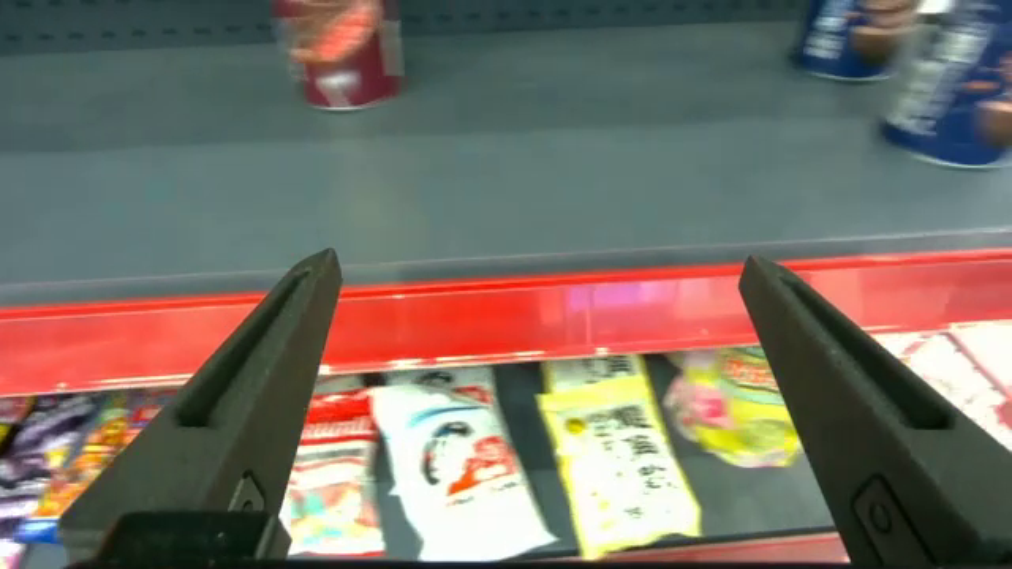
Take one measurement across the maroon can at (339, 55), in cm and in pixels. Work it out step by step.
True size ≈ 7.2 cm
Edges: (286, 55), (400, 55)
Size in the image = 400 - 286 = 114 px
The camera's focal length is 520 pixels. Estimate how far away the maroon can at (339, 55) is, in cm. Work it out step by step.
Distance = focal length × true size / size in the image = 520 × 7.2 / 114 = 32.8 cm
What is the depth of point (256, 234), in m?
0.25
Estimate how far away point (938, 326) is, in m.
0.25
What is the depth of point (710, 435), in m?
0.59
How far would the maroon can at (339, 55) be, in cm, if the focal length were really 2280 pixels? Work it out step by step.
Distance = focal length × true size / size in the image = 2280 × 7.2 / 114 = 144.0 cm
